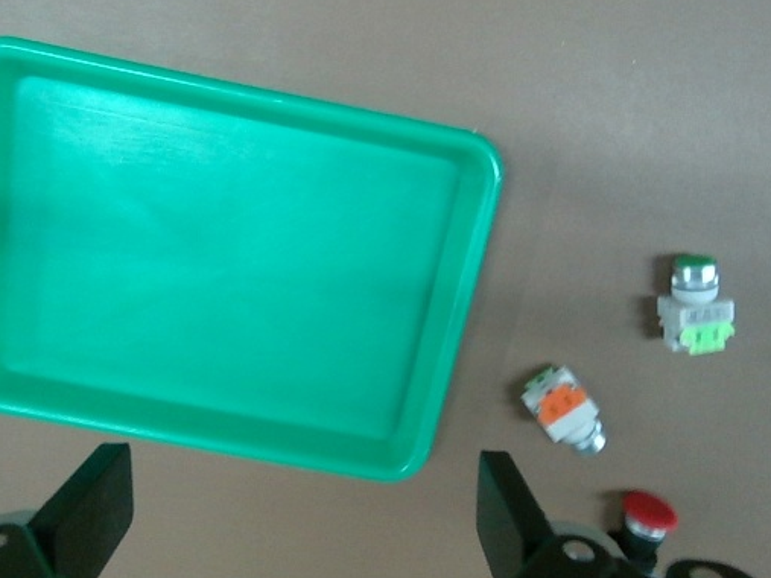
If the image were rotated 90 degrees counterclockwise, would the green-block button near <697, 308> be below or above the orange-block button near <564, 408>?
above

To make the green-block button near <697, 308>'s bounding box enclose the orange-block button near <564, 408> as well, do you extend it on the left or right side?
left

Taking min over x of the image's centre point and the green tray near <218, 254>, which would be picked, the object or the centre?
the object

